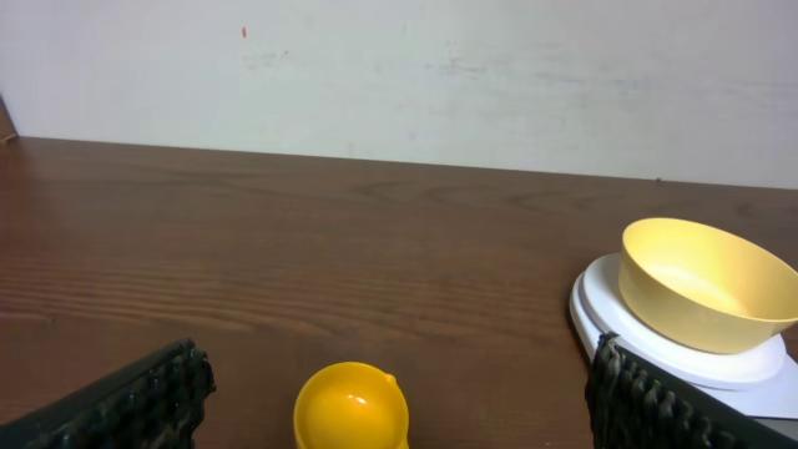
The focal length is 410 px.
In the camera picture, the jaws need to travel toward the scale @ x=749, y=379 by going down.
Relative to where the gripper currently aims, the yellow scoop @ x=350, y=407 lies 31 millimetres to the left and 138 millimetres down.
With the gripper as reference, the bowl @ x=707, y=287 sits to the right.
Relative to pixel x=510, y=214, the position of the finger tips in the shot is lower.
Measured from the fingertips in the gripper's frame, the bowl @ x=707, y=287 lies 252 millimetres to the right, 120 millimetres down and 204 millimetres forward.
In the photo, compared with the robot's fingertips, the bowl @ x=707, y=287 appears higher.
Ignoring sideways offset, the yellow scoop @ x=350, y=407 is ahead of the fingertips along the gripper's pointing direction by 103 millimetres.
